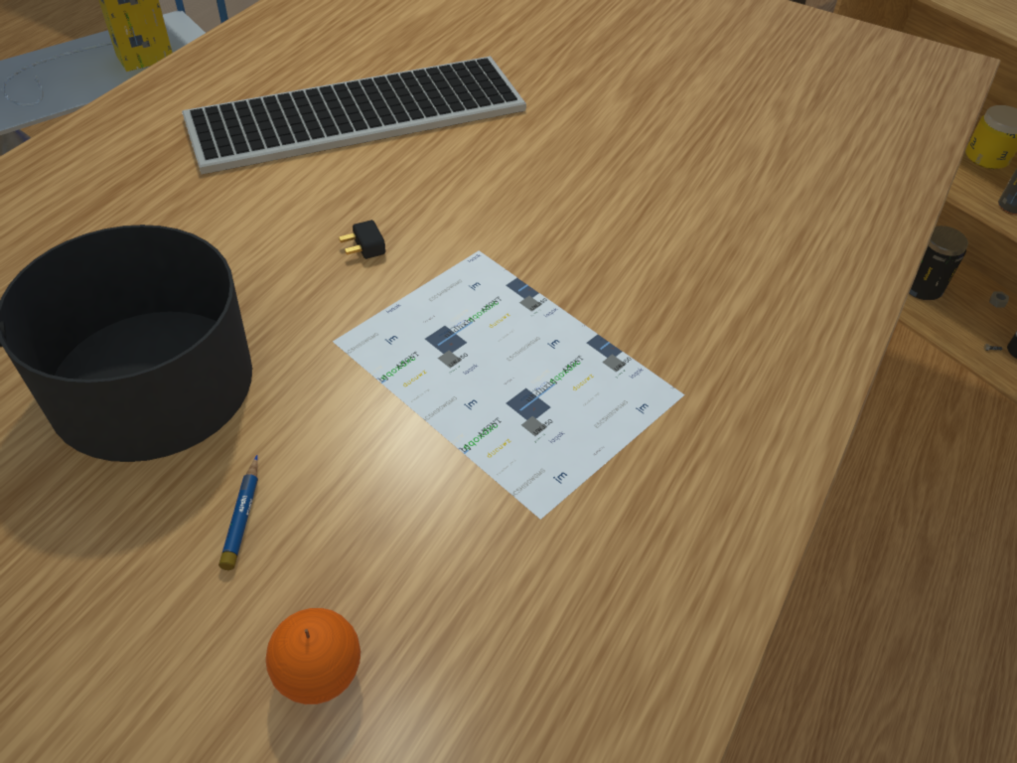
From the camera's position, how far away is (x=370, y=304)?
0.960m

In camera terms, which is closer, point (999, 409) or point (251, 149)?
point (251, 149)

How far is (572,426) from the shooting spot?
2.826 ft

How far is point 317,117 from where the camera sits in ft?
3.814

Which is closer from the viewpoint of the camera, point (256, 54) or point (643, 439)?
point (643, 439)

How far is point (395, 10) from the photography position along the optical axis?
4.549 feet

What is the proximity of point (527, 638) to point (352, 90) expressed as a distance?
802 mm

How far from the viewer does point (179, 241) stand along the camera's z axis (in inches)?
33.95

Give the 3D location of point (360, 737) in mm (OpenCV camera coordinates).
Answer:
(-110, 264, 662)

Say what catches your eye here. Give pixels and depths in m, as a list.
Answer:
- marker (239, 518): 0.766 m
- keyboard (348, 113): 1.167 m

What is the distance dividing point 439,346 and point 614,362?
0.181 m

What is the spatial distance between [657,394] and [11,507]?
602mm

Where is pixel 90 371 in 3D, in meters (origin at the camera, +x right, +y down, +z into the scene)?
(-0.411, -0.010, 0.879)

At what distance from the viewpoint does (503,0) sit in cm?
142.1

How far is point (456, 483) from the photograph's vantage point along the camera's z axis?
0.813 m

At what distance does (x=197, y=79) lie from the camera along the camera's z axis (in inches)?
48.64

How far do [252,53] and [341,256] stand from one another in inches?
18.51

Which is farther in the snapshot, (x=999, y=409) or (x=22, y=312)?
(x=999, y=409)
